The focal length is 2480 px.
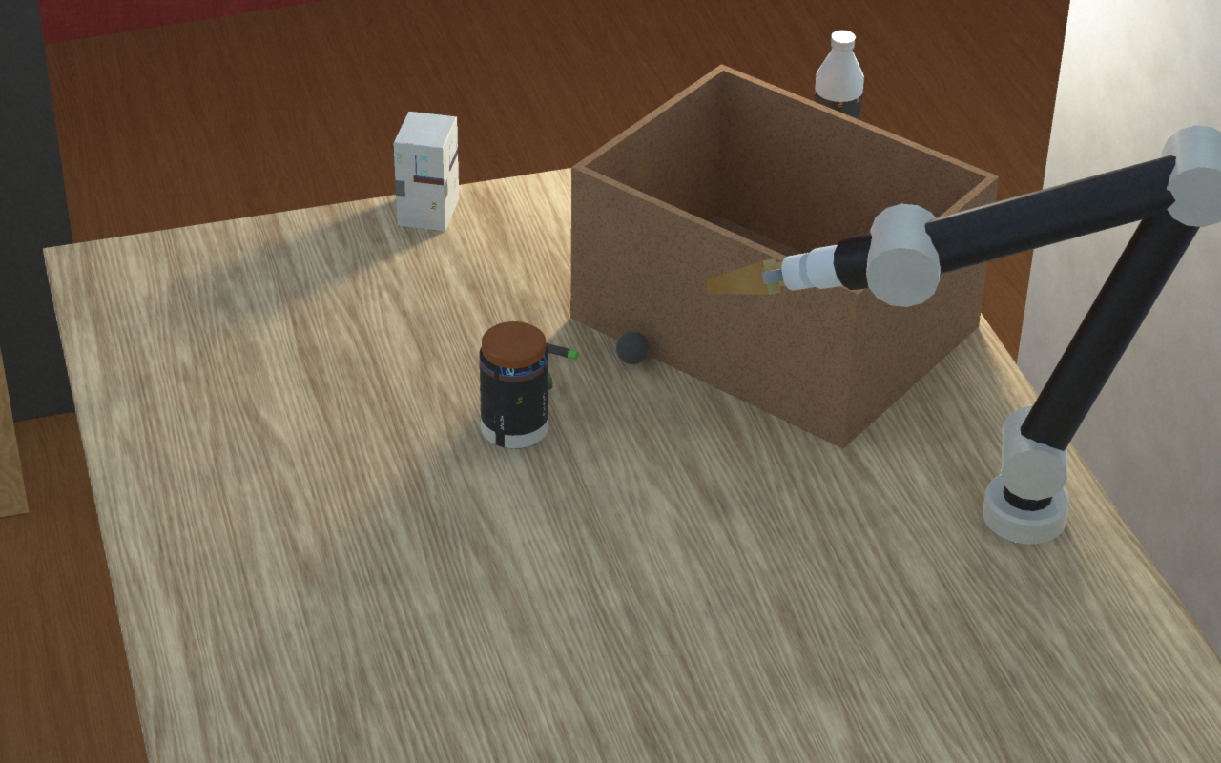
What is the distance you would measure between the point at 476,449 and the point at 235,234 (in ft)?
1.753

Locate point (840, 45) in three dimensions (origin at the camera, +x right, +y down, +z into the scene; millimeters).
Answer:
(296, -432, 3185)

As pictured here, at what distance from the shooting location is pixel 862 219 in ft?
10.023

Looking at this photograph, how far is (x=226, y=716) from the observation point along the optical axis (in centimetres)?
250.2

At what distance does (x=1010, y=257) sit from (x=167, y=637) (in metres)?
2.514

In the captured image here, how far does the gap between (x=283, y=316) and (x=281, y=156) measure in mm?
1984

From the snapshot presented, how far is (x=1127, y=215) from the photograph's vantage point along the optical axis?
243.1cm

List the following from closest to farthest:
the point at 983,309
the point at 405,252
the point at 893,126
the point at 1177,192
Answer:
the point at 1177,192, the point at 405,252, the point at 983,309, the point at 893,126

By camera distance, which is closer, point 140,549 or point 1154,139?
point 140,549

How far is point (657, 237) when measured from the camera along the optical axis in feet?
9.409

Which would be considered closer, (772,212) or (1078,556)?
(1078,556)

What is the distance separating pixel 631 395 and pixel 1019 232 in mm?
649

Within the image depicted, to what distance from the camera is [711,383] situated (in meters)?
2.936

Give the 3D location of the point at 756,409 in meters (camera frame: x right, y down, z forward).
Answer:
(0.171, 0.033, 2.903)

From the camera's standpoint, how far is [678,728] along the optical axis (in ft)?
8.200

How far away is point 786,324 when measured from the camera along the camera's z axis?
2.806 m

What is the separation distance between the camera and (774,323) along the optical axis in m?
2.818
